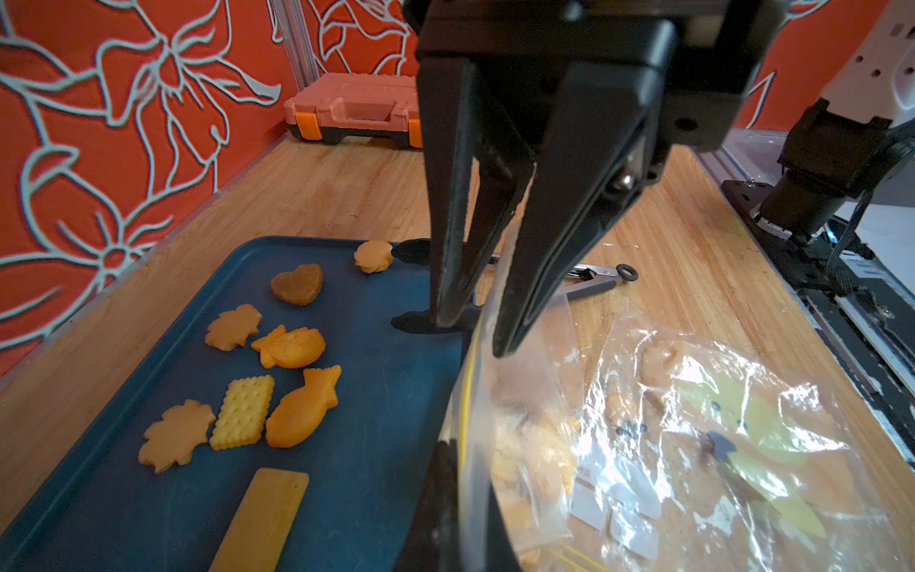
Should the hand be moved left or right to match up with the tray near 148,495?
left
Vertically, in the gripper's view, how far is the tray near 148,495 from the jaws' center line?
down by 12.5 cm
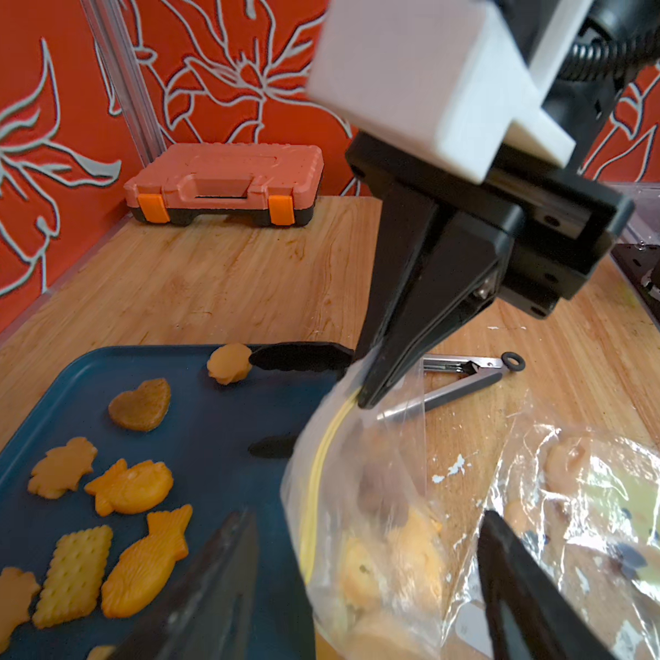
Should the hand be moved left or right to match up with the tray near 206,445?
left
